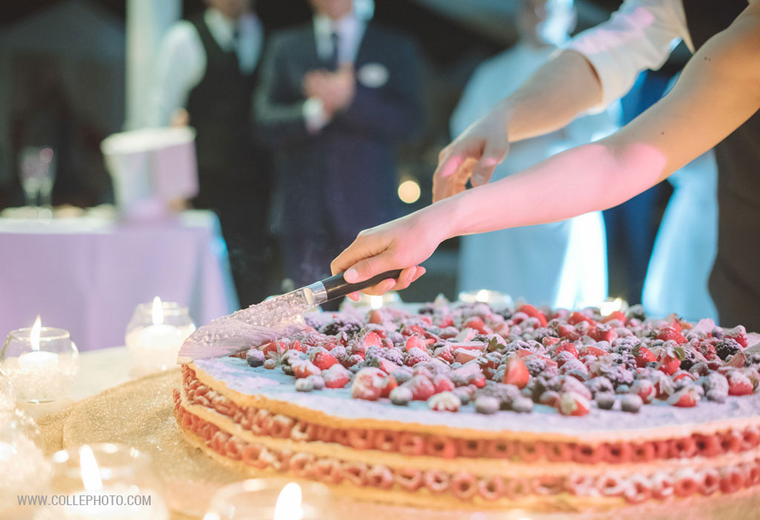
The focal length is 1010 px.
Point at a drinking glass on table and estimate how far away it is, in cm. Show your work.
Pixel: (37, 174)
Opposite edges: (36, 146), (37, 204)
Size in pixels = sqrt((37 - 36)**2 + (204 - 146)**2) = 58 px
Real size ~ 16.8 cm
Depth = focal length * real size / size in pixels = 1010 * 16.8 / 58 = 292.6 cm
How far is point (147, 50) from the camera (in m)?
4.223
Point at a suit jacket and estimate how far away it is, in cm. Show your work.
Pixel: (347, 142)
Opposite edges: (336, 252), (368, 26)
Size in pixels = sqrt((368 - 336)**2 + (252 - 26)**2) = 228 px
Real size ~ 65.4 cm
Depth = focal length * real size / size in pixels = 1010 * 65.4 / 228 = 289.7 cm
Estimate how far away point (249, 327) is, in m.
1.533
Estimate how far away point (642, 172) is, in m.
1.586
